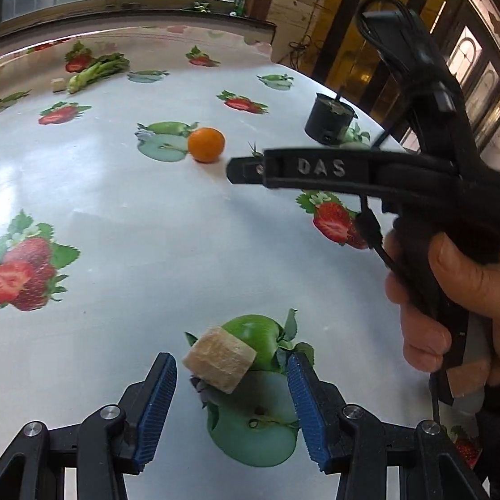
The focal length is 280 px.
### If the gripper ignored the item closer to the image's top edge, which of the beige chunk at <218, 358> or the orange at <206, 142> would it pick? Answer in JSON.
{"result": "the beige chunk"}

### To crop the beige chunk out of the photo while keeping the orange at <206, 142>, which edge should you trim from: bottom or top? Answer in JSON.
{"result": "bottom"}

